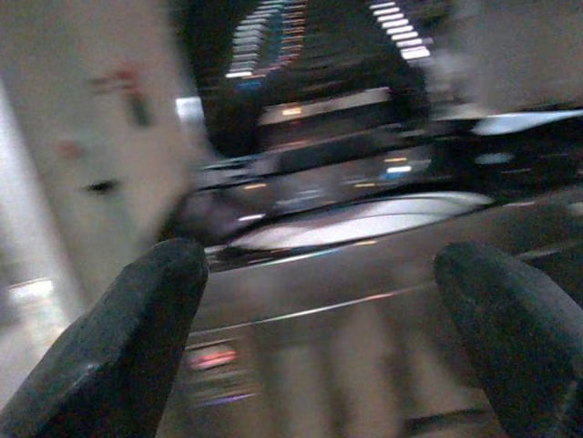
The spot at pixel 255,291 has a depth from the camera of thirty centimetres.
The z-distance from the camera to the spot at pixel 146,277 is seven centimetres.
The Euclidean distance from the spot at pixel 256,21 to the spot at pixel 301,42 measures eight centimetres.
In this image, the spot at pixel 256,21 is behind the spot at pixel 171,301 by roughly fifty-six centimetres.
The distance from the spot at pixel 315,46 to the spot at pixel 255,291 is fifty-two centimetres.
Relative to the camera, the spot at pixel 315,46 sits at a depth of sixty-six centimetres.
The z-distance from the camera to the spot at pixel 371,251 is thirty centimetres.
